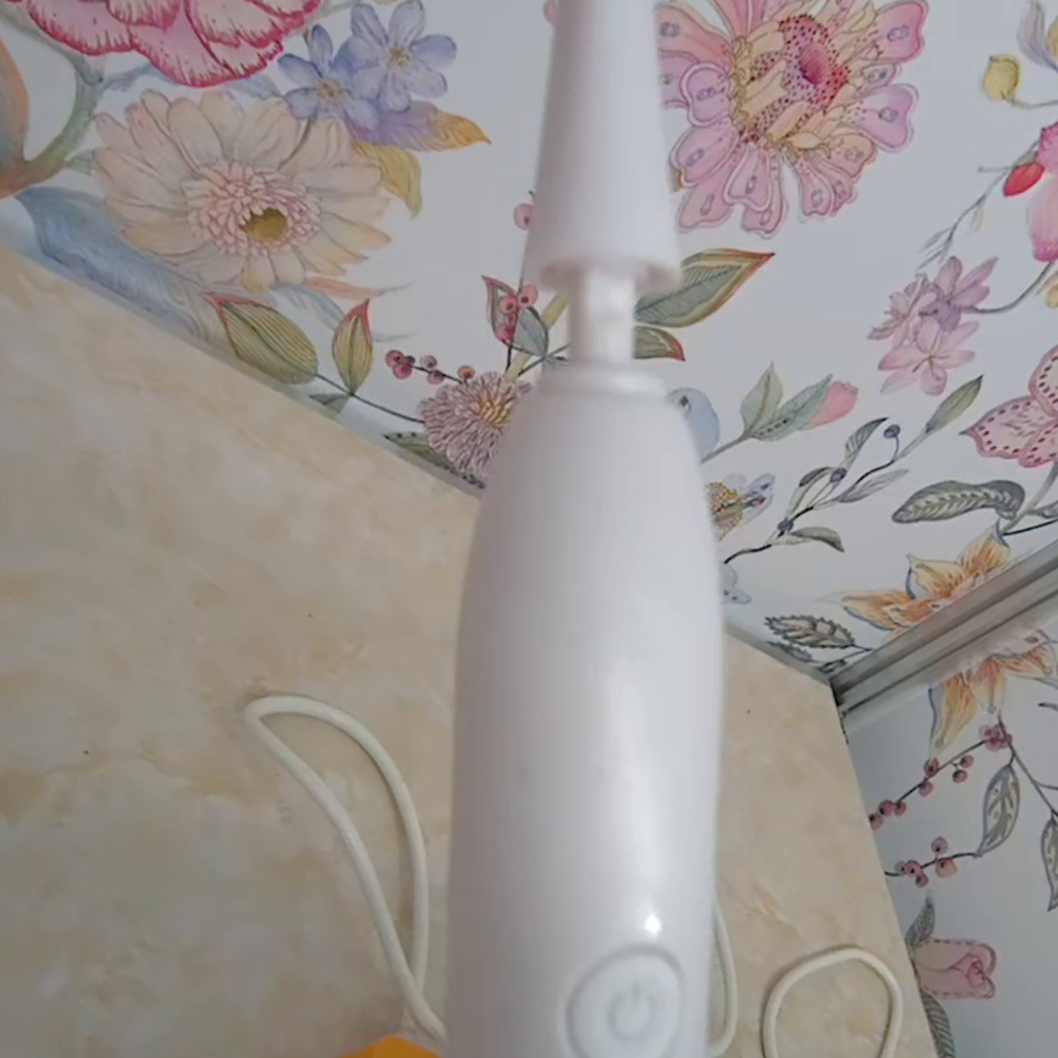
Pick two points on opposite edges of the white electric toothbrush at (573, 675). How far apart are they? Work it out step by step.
Real size ≈ 1.9 cm
Edge pixels: (458, 672), (720, 681)
Apparent size = √((720 - 458)² + (681 - 672)²) = 262 px
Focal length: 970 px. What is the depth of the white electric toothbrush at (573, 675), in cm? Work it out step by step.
Depth = focal length · real size / apparent size = 970 · 1.9 / 262 = 7.0 cm
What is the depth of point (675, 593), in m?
0.069
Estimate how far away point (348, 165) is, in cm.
48.6
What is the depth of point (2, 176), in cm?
46.7
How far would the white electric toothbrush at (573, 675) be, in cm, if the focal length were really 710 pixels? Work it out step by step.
Depth = focal length · real size / apparent size = 710 · 1.9 / 262 = 5.1 cm
